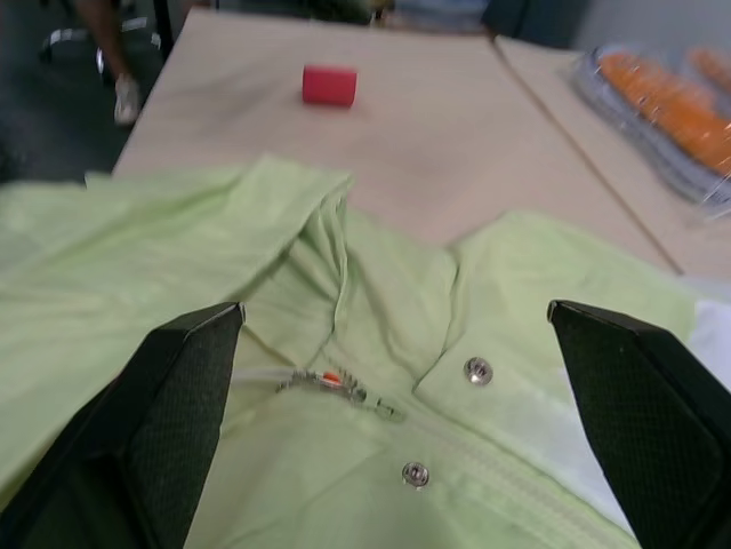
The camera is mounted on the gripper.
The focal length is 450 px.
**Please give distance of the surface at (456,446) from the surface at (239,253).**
136 mm.

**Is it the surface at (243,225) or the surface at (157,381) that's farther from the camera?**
The surface at (243,225).

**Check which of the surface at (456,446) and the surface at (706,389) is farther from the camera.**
The surface at (456,446).

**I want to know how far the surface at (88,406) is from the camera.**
61 mm.

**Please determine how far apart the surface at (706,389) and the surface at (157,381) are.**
78 mm.

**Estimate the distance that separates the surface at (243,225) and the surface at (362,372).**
102 mm.

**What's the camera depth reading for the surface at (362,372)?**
204 mm.

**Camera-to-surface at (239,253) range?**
228 mm.

